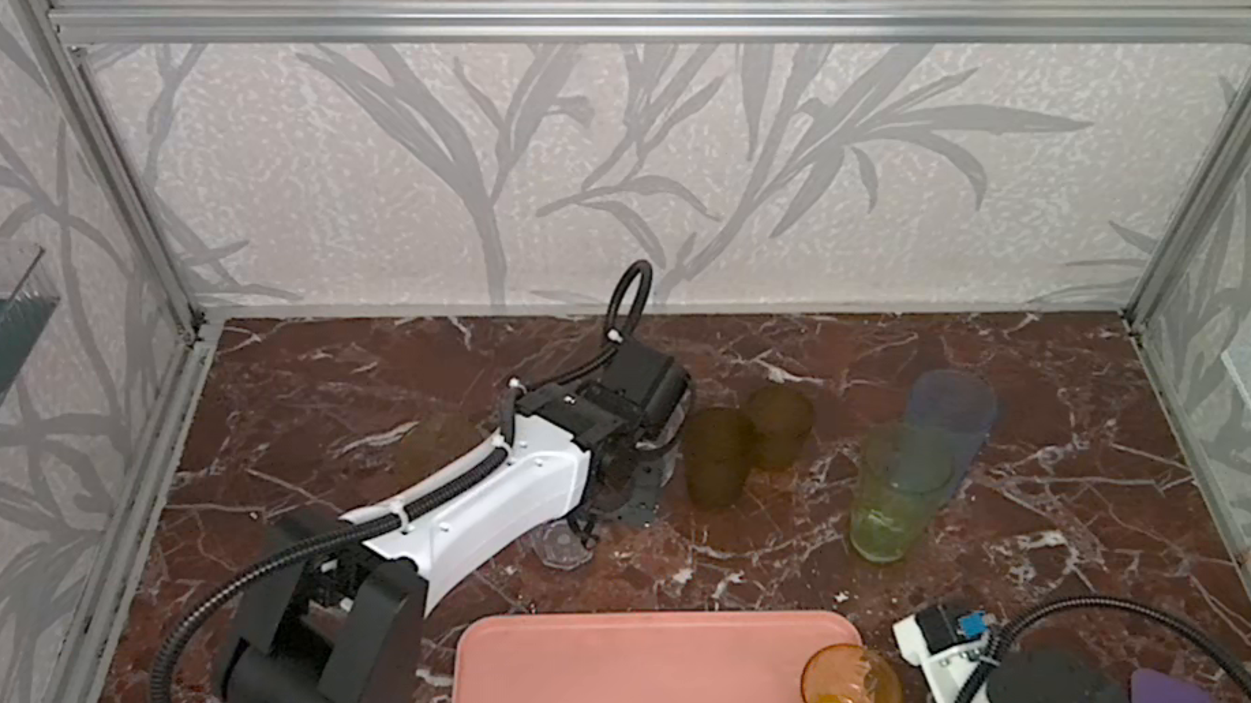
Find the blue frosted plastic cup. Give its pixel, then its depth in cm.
(950, 417), 100.7 cm
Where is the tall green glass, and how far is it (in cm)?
(899, 479), 94.0 cm
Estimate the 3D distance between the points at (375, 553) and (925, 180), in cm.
84.4
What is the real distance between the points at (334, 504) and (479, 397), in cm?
20.7
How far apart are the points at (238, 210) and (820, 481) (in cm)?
73.3
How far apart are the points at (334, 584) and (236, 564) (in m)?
0.511
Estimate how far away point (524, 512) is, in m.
0.638
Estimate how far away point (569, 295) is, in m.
1.264
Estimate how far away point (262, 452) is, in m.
1.113
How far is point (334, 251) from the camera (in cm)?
121.7
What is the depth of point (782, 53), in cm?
102.6
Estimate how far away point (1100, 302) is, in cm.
127.9
